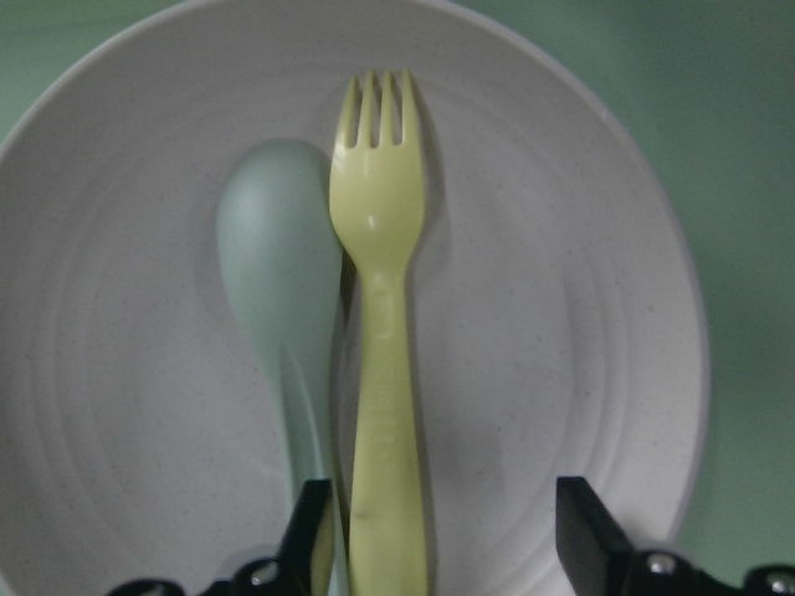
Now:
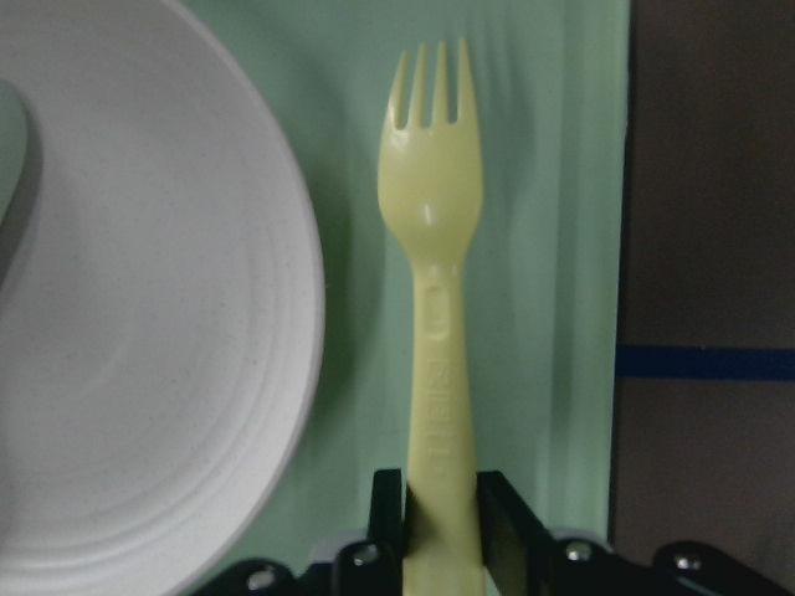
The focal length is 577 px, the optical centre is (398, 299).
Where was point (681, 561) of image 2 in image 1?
on the gripper
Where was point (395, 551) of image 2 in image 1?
on the gripper
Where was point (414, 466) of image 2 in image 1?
moved
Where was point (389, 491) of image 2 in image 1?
on the gripper
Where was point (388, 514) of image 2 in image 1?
on the gripper
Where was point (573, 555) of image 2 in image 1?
on the gripper
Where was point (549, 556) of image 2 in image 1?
on the gripper
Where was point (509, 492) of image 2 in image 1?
on the gripper
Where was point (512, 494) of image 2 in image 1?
on the gripper
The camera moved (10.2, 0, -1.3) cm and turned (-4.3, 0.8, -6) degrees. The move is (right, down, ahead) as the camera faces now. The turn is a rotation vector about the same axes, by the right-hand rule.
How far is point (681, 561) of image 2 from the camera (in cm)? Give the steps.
In image 1: it moves with the camera, so can't triangulate
Estimated depth ≈ 10.5 cm
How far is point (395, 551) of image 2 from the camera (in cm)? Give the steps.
In image 1: it moves with the camera, so can't triangulate
Estimated depth ≈ 11.9 cm
